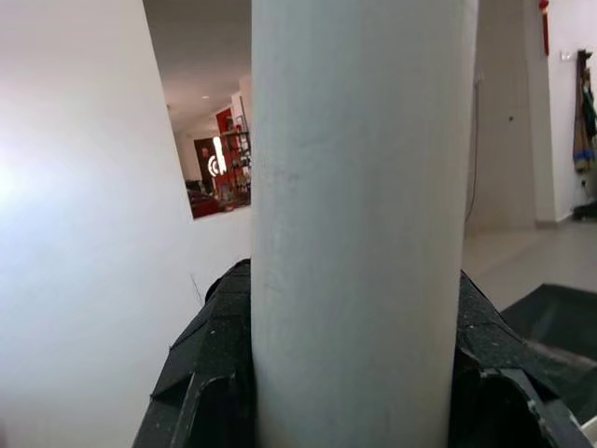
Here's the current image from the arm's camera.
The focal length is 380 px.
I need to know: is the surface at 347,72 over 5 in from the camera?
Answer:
no
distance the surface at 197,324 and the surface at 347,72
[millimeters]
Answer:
~50 mm
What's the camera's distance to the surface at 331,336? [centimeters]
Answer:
~5.5 cm
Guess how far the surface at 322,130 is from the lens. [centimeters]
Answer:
~5.8 cm
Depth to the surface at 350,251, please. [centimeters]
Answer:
~5.5 cm
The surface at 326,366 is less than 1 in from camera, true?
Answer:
no
